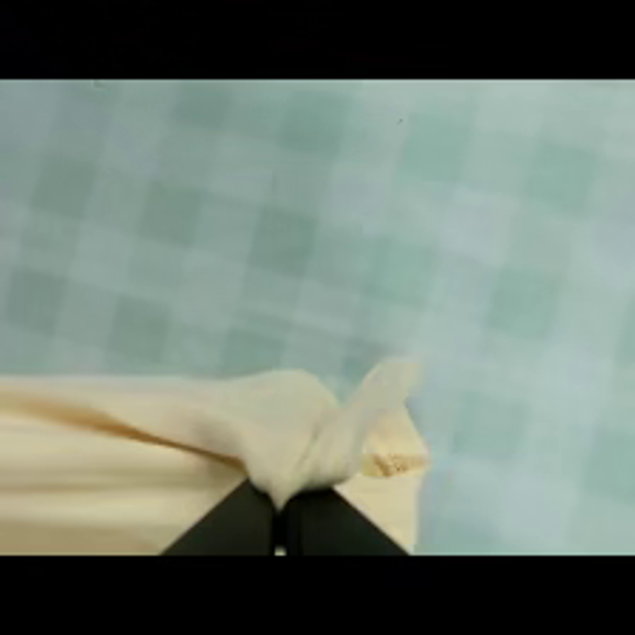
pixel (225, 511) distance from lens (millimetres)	153
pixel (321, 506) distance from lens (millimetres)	157
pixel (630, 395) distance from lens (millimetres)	368
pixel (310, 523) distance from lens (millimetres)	150
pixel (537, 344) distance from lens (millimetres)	374
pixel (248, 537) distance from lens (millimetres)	139
